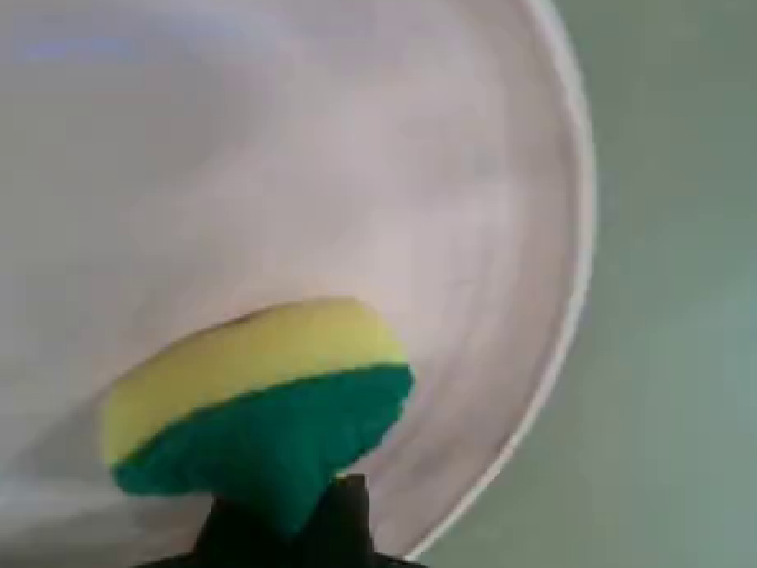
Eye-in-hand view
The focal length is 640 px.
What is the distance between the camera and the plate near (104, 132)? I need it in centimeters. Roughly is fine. About 12 cm from the camera.
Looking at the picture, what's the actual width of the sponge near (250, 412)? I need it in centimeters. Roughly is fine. Somewhere near 5 cm.
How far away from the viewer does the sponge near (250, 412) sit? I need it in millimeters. It's 139 mm away.
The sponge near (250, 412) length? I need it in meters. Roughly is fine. It comes to about 0.07 m.
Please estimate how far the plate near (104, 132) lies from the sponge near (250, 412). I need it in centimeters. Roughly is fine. The distance is about 6 cm.
